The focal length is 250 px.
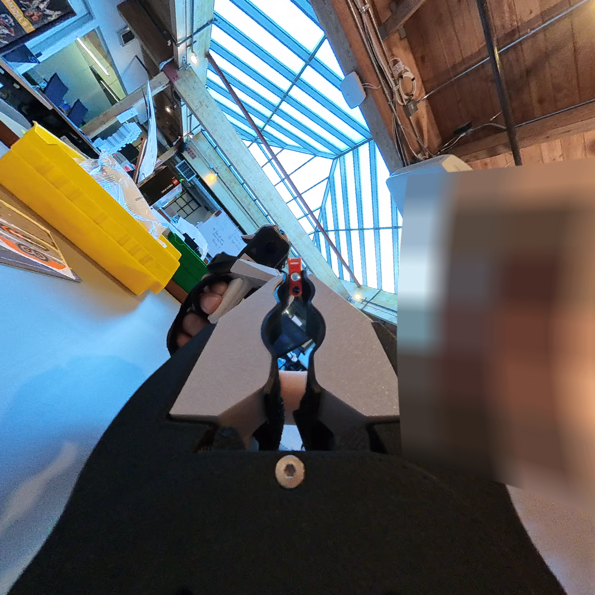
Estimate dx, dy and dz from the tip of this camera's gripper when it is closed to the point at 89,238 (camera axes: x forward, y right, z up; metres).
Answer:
(0.278, -0.359, 0.088)

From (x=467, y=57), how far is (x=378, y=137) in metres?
0.829

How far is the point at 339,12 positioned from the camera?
2.002 meters

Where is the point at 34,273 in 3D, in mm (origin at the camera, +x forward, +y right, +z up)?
(278, -293, 26)

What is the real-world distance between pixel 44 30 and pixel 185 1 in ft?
19.387

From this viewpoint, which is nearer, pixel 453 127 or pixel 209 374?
pixel 209 374

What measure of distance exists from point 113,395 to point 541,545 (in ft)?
1.337

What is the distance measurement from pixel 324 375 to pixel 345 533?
0.036m

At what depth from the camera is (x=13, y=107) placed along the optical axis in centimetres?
349.3

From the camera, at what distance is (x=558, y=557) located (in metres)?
0.212

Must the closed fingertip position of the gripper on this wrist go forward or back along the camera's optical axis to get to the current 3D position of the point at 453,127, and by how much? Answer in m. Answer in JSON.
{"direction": "forward", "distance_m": 2.341}

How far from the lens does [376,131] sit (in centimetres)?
251.5

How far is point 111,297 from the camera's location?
15.26 inches

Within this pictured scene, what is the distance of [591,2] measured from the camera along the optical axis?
1.459 metres

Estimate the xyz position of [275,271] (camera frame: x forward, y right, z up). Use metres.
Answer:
(0.190, -0.017, 0.020)

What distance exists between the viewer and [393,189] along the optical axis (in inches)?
97.14

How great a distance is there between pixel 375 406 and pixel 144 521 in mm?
53

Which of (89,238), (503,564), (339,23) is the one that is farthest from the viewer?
(339,23)

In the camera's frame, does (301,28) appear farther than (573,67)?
Yes

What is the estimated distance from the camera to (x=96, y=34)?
4.814 m

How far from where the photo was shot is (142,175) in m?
1.146

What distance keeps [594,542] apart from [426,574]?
33.6 centimetres

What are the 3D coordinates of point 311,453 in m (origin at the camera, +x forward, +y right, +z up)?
(0.053, 0.003, -0.033)

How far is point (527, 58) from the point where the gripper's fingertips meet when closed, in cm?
291.0

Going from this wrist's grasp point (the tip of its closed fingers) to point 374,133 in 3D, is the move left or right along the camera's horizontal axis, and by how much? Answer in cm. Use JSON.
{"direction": "right", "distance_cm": 78.8}

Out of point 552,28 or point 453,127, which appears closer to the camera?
point 552,28

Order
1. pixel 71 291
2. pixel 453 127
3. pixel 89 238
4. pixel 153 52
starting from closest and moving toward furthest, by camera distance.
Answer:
pixel 71 291 < pixel 89 238 < pixel 453 127 < pixel 153 52
